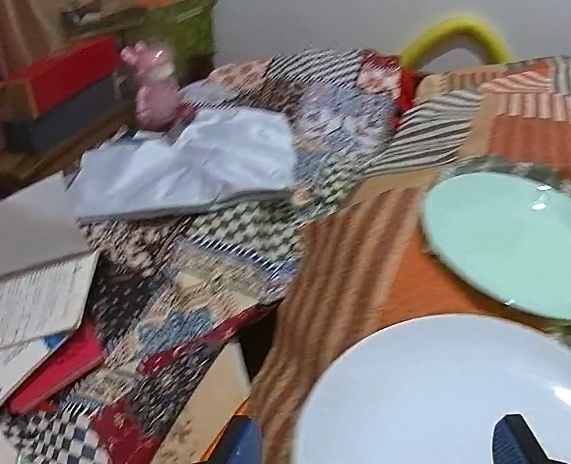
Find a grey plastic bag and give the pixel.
(193, 166)

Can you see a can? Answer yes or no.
no

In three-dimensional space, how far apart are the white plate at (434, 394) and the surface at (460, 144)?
roughly 0.371 m

